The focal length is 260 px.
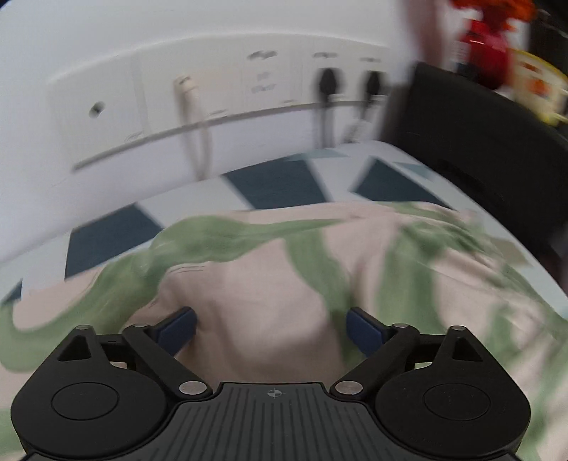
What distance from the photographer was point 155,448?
3.6 cm

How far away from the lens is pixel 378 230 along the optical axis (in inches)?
7.67

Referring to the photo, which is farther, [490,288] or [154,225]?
[154,225]

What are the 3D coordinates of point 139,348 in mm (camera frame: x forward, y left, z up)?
(72, 42, -32)

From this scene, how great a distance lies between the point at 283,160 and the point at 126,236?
0.18 meters

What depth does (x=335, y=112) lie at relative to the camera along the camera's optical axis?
0.32 m

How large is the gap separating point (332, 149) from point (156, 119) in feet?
0.69

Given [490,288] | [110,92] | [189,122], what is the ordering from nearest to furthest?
1. [490,288]
2. [110,92]
3. [189,122]

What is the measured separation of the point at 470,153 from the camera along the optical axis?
0.26 meters

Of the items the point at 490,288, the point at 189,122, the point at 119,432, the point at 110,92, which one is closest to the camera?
the point at 119,432

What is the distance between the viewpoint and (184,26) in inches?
6.79

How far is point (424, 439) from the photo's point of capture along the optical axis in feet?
0.12

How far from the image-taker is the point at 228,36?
0.20 metres

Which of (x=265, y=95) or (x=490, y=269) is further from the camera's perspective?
(x=265, y=95)

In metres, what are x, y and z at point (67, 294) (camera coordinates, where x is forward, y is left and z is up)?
(0.159, 0.159, -0.037)

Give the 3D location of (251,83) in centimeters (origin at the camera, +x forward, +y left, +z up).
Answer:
(24.3, 2.1, 17.4)

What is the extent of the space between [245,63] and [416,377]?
0.29 m

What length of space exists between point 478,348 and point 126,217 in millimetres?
267

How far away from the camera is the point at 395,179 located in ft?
0.87

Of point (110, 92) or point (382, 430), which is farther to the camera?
point (110, 92)

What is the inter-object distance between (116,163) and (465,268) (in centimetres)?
32.9

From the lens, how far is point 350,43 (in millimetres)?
256

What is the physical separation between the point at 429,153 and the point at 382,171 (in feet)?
0.39
